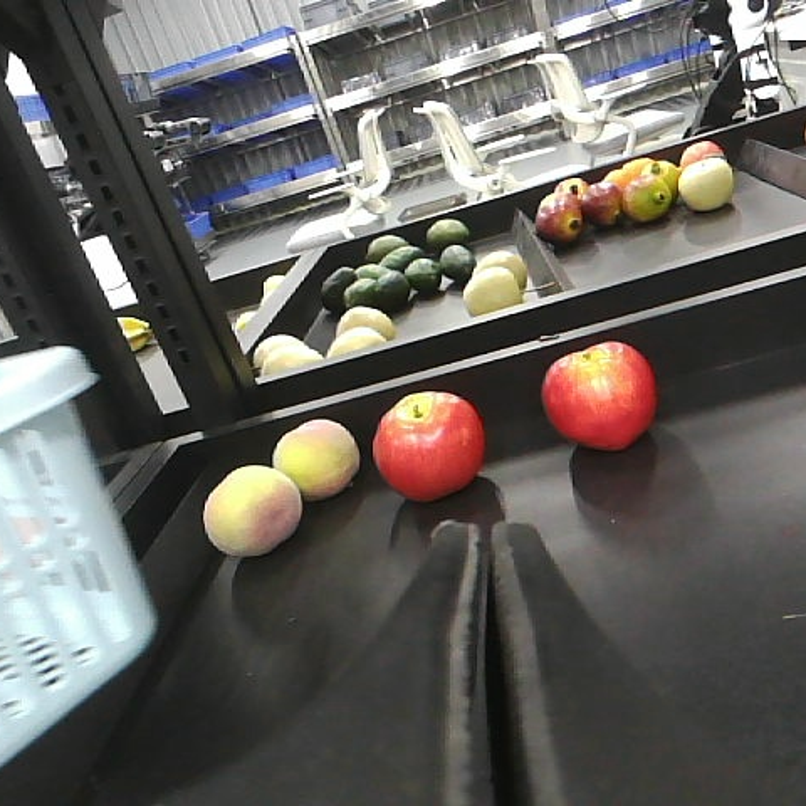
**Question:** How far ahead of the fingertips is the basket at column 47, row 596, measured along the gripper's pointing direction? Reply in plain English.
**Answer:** Ignoring sideways offset, the basket at column 47, row 596 is ahead of the fingertips along the gripper's pointing direction by 21 cm.

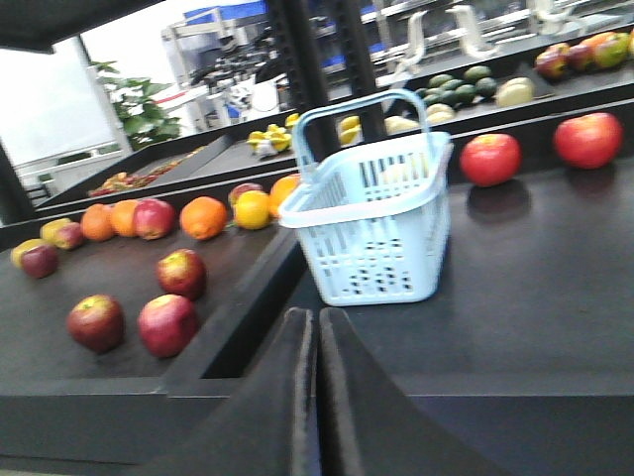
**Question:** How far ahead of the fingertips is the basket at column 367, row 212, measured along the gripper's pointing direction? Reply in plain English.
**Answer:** Ignoring sideways offset, the basket at column 367, row 212 is ahead of the fingertips along the gripper's pointing direction by 41 cm.

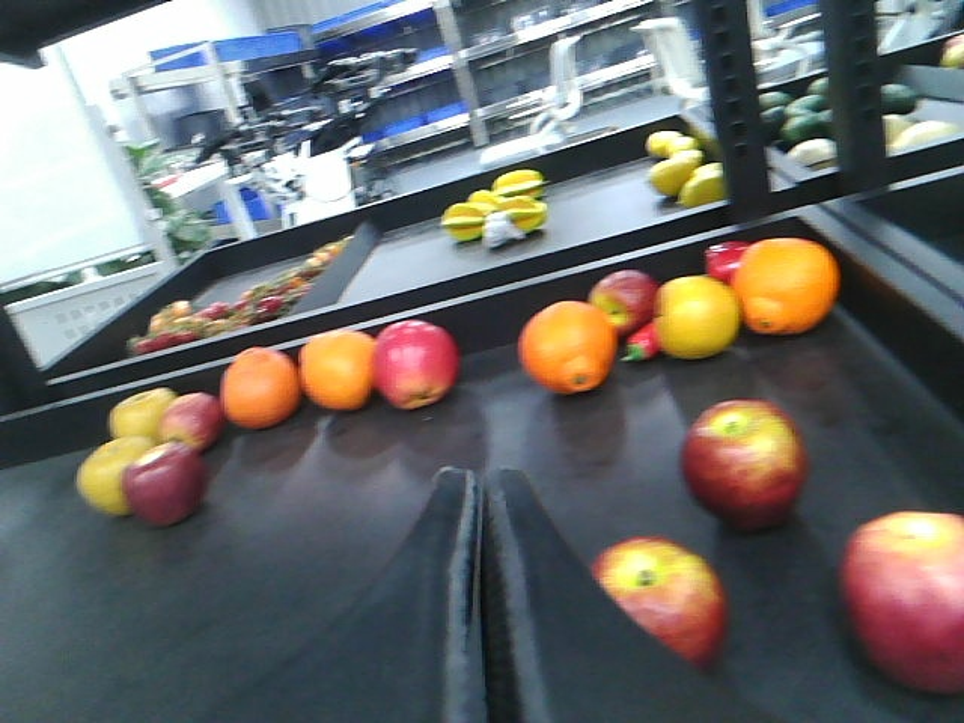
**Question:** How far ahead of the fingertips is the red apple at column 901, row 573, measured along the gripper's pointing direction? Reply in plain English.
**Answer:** Ignoring sideways offset, the red apple at column 901, row 573 is ahead of the fingertips along the gripper's pointing direction by 18 cm.

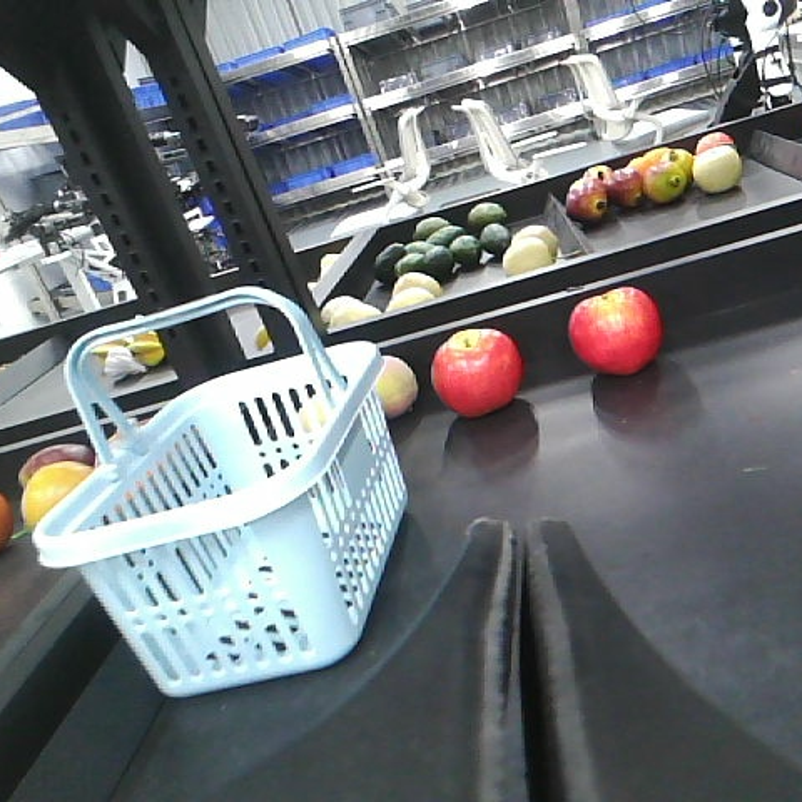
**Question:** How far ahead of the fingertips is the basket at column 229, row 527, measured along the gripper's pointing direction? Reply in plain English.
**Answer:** Ignoring sideways offset, the basket at column 229, row 527 is ahead of the fingertips along the gripper's pointing direction by 33 cm.

